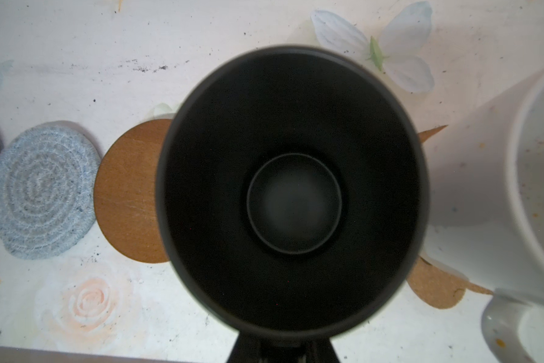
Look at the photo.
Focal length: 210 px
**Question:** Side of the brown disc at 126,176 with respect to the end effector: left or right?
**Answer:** left

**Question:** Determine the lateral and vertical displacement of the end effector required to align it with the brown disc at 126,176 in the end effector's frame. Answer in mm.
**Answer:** left by 125 millimeters / up by 22 millimeters

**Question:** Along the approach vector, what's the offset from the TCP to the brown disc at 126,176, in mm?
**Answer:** about 94 millimeters

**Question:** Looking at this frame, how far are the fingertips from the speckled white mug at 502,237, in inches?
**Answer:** about 3.4 inches

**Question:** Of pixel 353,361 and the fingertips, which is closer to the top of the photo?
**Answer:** the fingertips

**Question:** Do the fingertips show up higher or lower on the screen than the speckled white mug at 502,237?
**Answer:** lower

